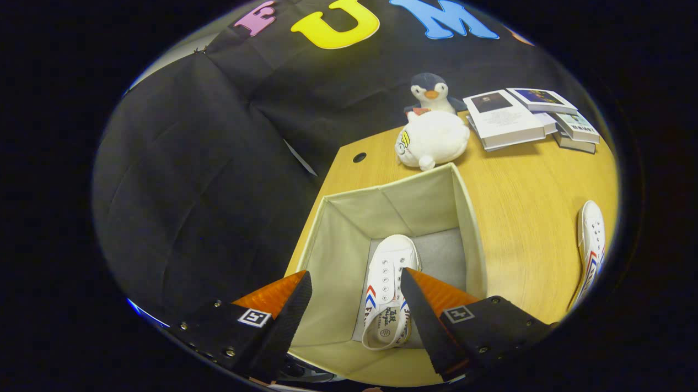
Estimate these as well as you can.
Of pixel (438, 208) and pixel (283, 159), the one farther from the camera is pixel (283, 159).
Pixel (286, 299) sits 9.3 centimeters from the camera.
Pixel (342, 119) lies at roughly 74.5 centimeters from the camera.
